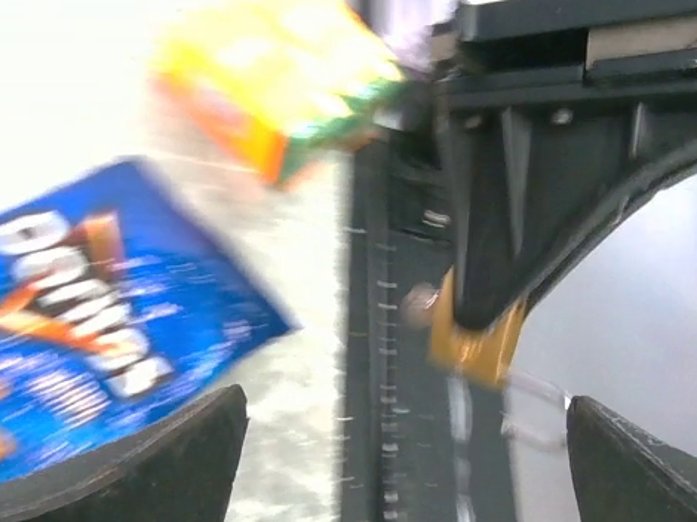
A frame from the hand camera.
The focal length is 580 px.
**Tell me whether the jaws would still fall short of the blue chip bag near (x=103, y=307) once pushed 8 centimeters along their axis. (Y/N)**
Y

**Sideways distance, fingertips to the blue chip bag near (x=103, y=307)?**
The left/right gap between the gripper fingers and the blue chip bag near (x=103, y=307) measures 20.2 centimeters left.

